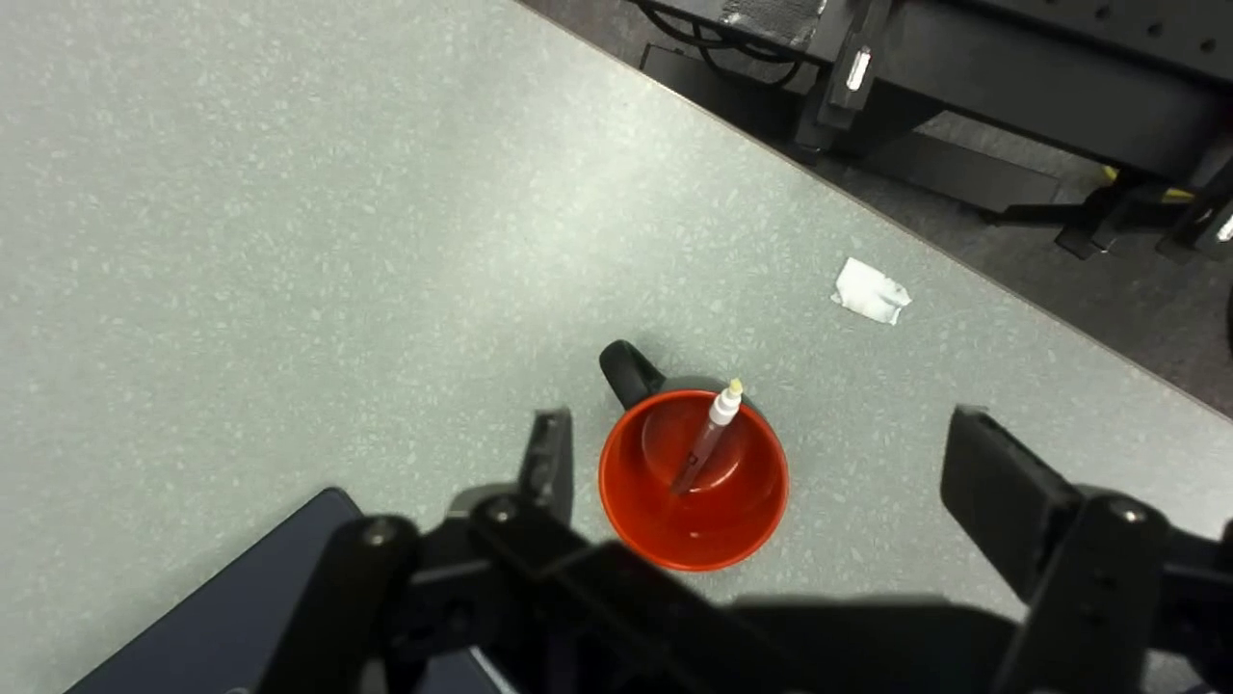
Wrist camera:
<question>I want to know how far the light grey table located at (385,242) is from the mug located at (696,540). [cm]</question>
<answer>25.3 centimeters</answer>
<question>Estimate the white scrap located at (872,291)'s real width, not how big it looks in the image. [cm]</question>
<answer>2.5 centimeters</answer>
<question>What's the biggest dimension of the white scrap located at (872,291)? [cm]</question>
<answer>3.9 centimeters</answer>
<question>What's the depth of the light grey table located at (385,242) in this frame? [cm]</question>
<answer>42.9 centimeters</answer>
<question>The marker located at (712,432) to the white scrap located at (872,291), how far? [cm]</question>
<answer>13.3 centimeters</answer>
